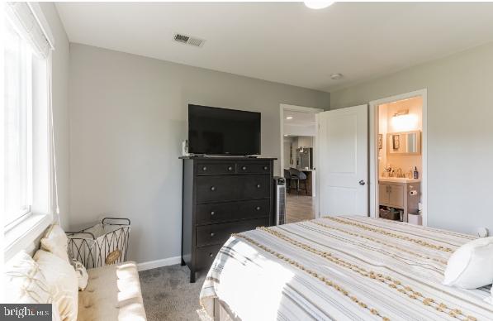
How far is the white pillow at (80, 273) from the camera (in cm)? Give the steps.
Edges: (74, 259), (83, 290)
True size ~ 20.4 cm
Apparent size = sqrt((83 - 74)**2 + (290 - 259)**2) = 32 px
Focal length ~ 260 px
Depth = focal length * true size / apparent size = 260 * 20.4 / 32 = 165.8 cm
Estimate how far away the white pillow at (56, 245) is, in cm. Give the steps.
Edges: (59, 225), (59, 257)
True size ~ 19.1 cm
Apparent size = 257 - 225 = 32 px
Depth = focal length * true size / apparent size = 260 * 19.1 / 32 = 155.2 cm
